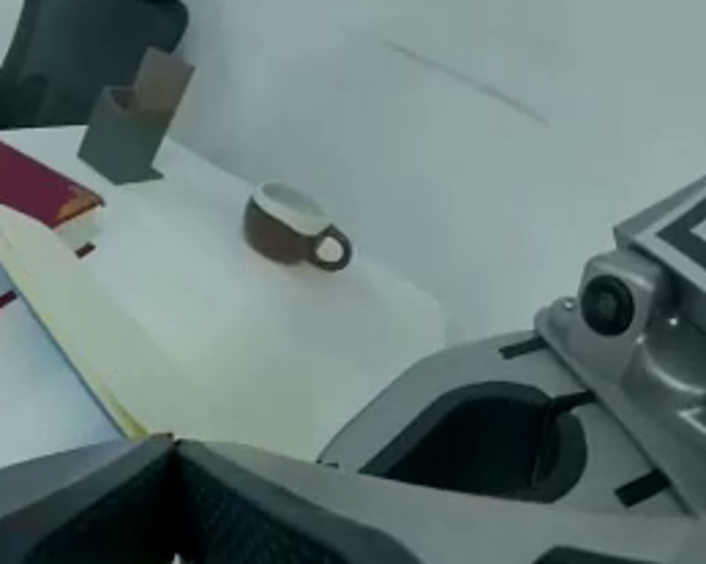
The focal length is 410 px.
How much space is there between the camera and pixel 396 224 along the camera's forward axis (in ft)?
2.662

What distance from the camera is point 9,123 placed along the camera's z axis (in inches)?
27.70

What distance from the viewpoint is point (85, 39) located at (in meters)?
0.672

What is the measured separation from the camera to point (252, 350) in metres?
0.327

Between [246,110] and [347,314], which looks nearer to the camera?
[347,314]

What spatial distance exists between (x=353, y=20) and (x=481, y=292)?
1.820ft

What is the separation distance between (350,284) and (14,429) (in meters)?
0.411

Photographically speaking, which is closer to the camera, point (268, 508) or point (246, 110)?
point (268, 508)

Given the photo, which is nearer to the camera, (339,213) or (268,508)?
(268,508)

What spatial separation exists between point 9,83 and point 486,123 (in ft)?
3.523

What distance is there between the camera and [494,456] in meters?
0.142

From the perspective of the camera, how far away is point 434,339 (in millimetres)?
527

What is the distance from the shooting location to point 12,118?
70.3 centimetres

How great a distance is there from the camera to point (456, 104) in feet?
2.350

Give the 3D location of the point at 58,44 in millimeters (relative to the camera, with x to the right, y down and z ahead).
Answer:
(-644, -562, 678)

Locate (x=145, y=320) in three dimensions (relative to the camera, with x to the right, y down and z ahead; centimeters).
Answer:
(-15.0, 3.2, 27.9)

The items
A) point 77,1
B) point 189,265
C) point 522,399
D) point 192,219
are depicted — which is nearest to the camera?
point 522,399

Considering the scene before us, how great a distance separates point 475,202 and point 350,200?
230 mm

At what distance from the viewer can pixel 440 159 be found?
75.4 centimetres

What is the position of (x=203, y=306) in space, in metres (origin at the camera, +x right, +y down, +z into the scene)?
(-0.124, 0.023, 0.334)

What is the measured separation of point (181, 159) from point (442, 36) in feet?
1.653

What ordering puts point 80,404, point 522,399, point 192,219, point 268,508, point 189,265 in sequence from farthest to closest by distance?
point 192,219
point 189,265
point 80,404
point 522,399
point 268,508

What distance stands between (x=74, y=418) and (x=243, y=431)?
10.7 cm
